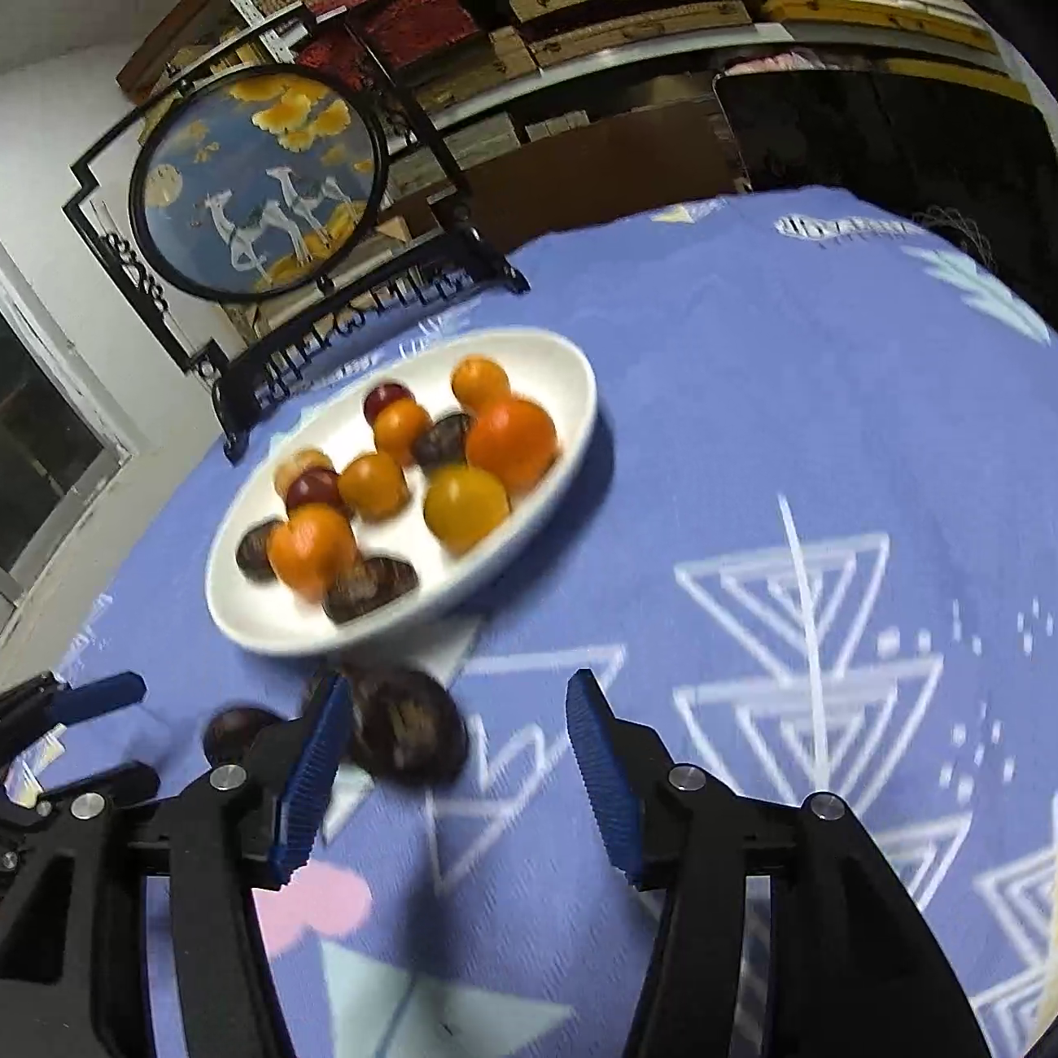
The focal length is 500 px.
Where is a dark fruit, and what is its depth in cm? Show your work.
Position in the image: (378, 578)
Edges: (324, 608), (409, 563)
Size in pixels = √((409 − 324)² + (608 − 563)²) = 96 px
True size ≈ 4.3 cm
Distance = focal length × true size ÷ size in pixels = 500 × 4.3 ÷ 96 = 22.4 cm
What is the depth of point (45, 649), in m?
0.937
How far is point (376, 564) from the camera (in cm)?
21.4
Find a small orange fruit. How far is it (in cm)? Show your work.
Position in the image: (513, 435)
Edges: (491, 473), (538, 405)
Size in pixels = √((538 − 491)² + (473 − 405)²) = 83 px
True size ≈ 3.7 cm
Distance = focal length × true size ÷ size in pixels = 500 × 3.7 ÷ 83 = 22.3 cm
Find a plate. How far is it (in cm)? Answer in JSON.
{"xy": [264, 618], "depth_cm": 25.9}
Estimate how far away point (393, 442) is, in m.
0.289
